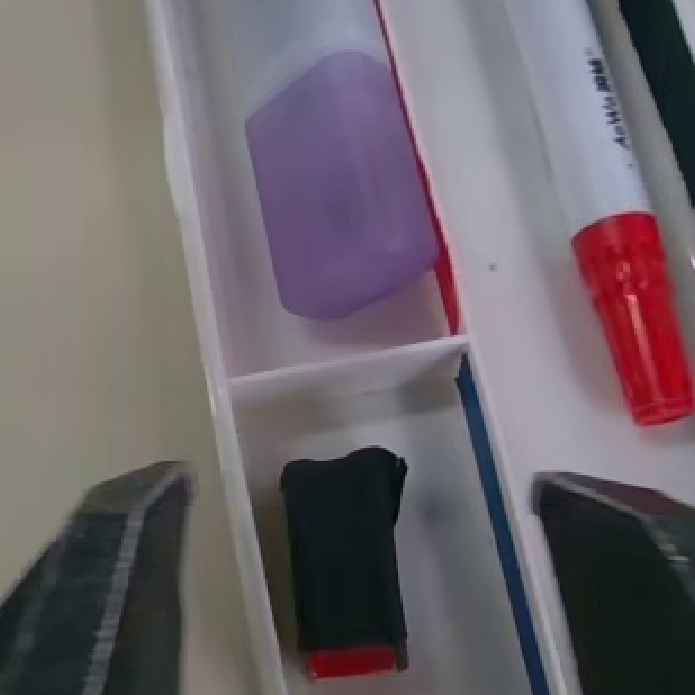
Grasp planning: width of the purple cap?
Options: 11 mm | 52 mm | 112 mm | 24 mm
Answer:
24 mm
What's the distance to the slim white red-capped marker from the camera position?
Options: 144 mm | 68 mm
Answer:
144 mm
What's the camera depth reading for the purple cap?
Options: 137 mm | 273 mm
Answer:
137 mm
How long is the purple cap please?
Options: 20 mm | 39 mm | 79 mm
Answer:
39 mm
